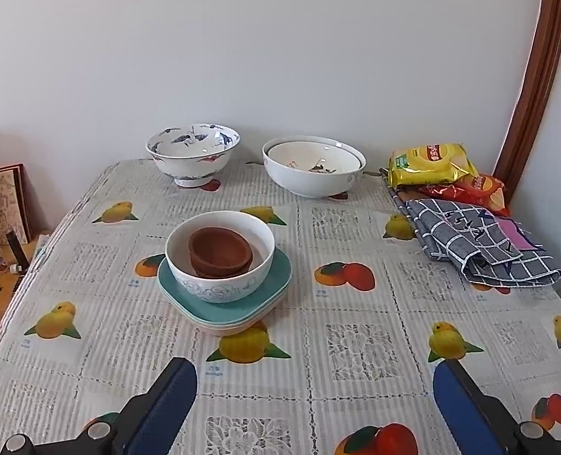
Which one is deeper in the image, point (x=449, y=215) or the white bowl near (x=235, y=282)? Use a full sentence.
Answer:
Given the white bowl near (x=235, y=282) and point (x=449, y=215), the farther one from the lens is point (x=449, y=215).
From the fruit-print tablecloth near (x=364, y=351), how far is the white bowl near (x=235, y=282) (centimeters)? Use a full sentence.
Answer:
From the fruit-print tablecloth near (x=364, y=351) to the white bowl near (x=235, y=282) it is 15.8 cm.
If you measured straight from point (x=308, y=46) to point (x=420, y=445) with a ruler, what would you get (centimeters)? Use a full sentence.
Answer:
The estimated distance from point (x=420, y=445) to point (x=308, y=46) is 68.8 cm.
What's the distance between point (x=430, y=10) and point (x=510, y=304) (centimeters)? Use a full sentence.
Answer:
Measured in 3D, the distance from point (x=430, y=10) to point (x=510, y=304) is 61.1 cm.
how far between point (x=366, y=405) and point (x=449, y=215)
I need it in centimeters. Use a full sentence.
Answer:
Point (x=366, y=405) and point (x=449, y=215) are 38.1 cm apart.
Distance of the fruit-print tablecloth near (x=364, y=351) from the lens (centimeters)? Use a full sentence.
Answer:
In this image, the depth of the fruit-print tablecloth near (x=364, y=351) is roughly 33.5 cm.
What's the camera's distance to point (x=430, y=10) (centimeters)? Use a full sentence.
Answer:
The estimated depth of point (x=430, y=10) from the camera is 54.6 cm.
